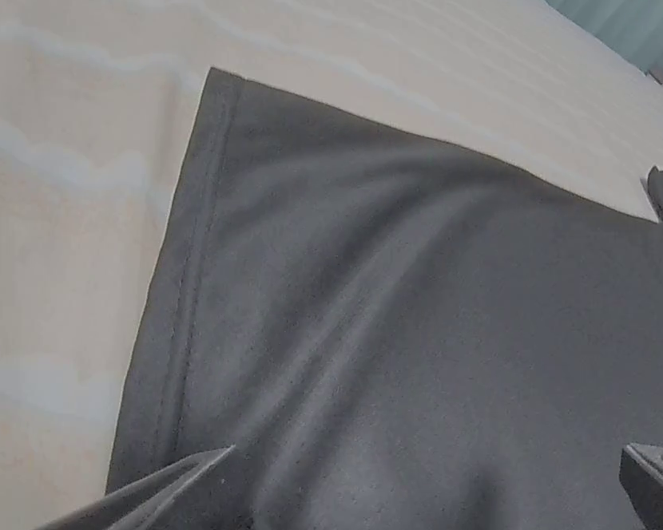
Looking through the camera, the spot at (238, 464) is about 10.3 cm away.
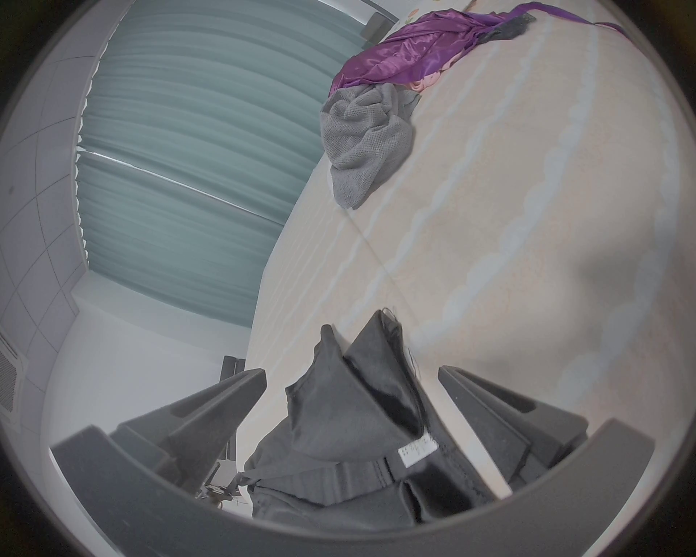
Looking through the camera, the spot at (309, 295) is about 34.0 cm away.
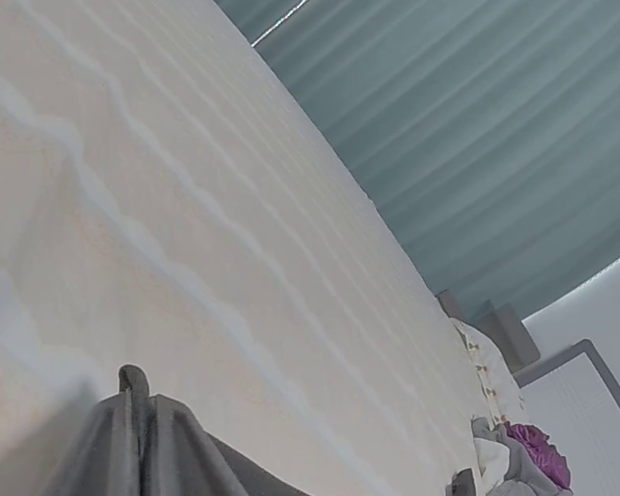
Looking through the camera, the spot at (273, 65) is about 137.7 cm away.
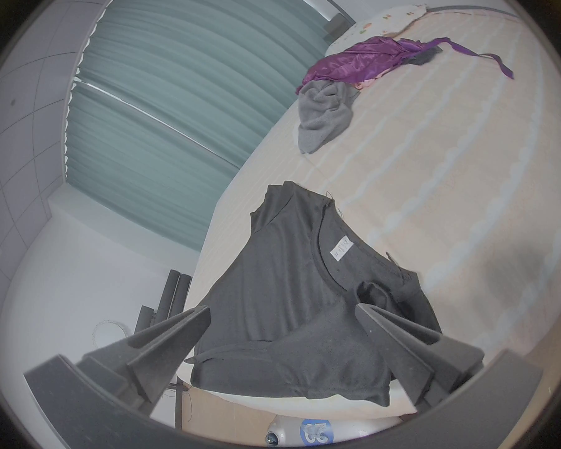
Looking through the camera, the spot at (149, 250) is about 196.4 cm away.
